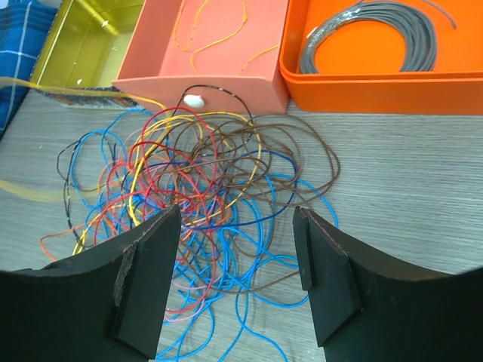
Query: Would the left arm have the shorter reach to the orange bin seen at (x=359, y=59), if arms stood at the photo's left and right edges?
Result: No
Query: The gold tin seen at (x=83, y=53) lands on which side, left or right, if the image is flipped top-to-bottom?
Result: Left
